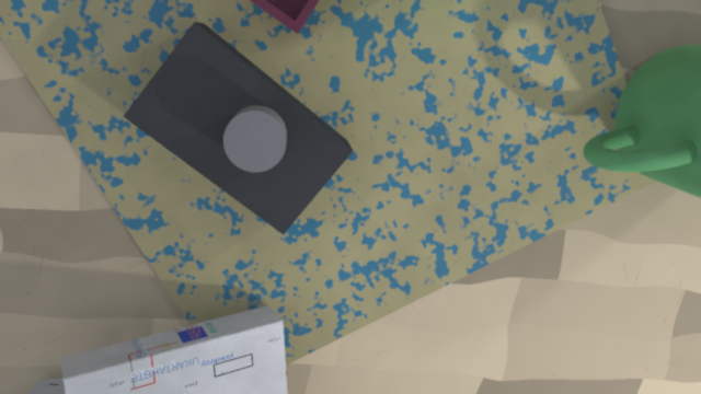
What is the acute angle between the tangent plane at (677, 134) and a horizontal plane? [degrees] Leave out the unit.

90

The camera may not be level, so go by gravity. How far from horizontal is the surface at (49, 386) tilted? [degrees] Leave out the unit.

90

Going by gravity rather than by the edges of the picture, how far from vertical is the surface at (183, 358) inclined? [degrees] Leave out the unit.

66

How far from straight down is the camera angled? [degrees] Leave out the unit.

16

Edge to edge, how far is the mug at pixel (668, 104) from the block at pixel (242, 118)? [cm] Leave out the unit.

11.4

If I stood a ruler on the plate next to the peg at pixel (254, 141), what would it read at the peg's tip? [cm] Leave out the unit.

2.1

